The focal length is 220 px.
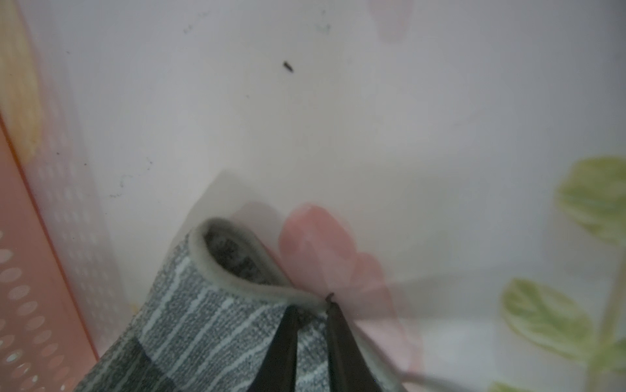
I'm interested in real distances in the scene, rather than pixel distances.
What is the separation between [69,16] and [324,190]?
0.13m

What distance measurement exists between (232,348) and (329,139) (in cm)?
10.7

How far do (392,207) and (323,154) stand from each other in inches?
1.17

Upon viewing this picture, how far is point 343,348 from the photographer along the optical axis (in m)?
0.07

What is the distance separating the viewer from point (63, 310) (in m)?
0.18

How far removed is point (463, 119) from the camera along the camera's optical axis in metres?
0.06

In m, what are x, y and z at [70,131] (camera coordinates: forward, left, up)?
(0.120, 0.131, 0.031)

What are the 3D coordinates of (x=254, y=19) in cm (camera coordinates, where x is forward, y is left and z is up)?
(7.1, 1.8, 5.3)

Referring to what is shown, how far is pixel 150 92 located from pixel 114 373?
0.14 meters

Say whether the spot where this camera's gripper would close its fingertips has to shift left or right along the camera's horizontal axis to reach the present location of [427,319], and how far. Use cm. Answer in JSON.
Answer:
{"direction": "right", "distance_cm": 4.6}

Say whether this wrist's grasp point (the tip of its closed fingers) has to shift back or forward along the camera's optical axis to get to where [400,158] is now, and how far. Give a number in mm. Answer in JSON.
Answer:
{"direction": "back", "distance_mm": 25}

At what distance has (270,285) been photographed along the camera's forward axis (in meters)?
0.10

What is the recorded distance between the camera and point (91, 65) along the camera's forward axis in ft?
0.33

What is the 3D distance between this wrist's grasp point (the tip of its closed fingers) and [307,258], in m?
0.02

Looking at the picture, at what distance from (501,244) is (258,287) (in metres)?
0.09

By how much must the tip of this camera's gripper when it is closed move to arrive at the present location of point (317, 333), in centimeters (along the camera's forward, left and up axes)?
(0.1, -0.3, -0.6)

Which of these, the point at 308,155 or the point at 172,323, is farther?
the point at 172,323

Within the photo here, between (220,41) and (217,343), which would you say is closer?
(220,41)

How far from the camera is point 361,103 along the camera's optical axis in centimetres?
6.9

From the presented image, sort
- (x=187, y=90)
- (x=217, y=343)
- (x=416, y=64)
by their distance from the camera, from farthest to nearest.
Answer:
(x=217, y=343)
(x=187, y=90)
(x=416, y=64)

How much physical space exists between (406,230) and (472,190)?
0.02m

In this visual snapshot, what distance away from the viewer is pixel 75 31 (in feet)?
0.32

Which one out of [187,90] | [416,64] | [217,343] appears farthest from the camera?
[217,343]

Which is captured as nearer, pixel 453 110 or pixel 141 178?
pixel 453 110

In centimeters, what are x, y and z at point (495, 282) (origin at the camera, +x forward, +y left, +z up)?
(7.3, -6.2, -2.8)

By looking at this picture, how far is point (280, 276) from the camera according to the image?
102 millimetres

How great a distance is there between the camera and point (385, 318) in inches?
3.65
